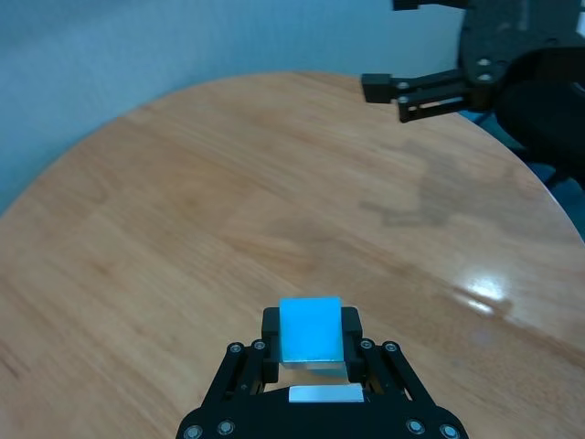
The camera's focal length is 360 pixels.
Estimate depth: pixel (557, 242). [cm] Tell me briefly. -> The distance from the camera to pixel (557, 242) is 32.6cm.
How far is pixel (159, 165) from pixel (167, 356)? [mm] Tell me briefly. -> Pixel (159, 165) and pixel (167, 356) sit about 228mm from each other.
